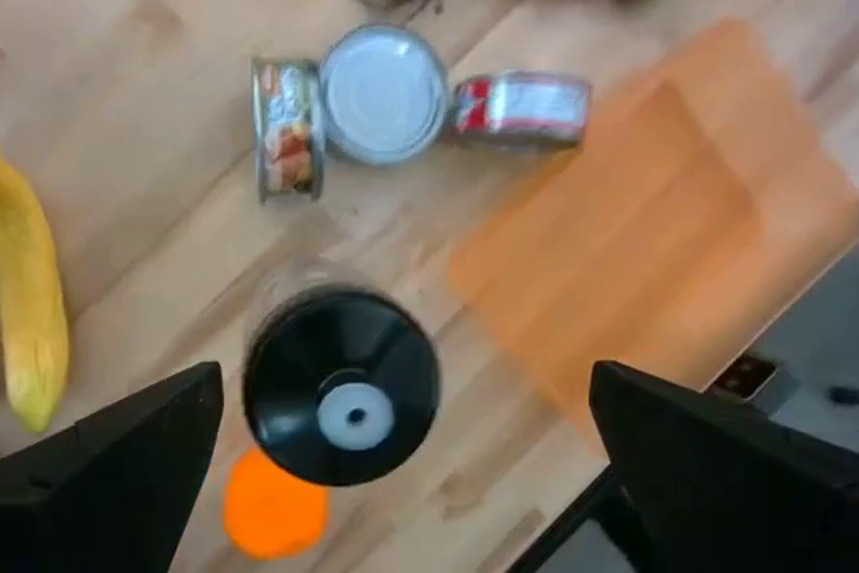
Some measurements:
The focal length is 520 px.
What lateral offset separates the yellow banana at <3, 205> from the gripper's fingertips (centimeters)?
left 21.8 cm

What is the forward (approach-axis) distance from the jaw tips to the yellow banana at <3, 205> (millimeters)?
198 mm

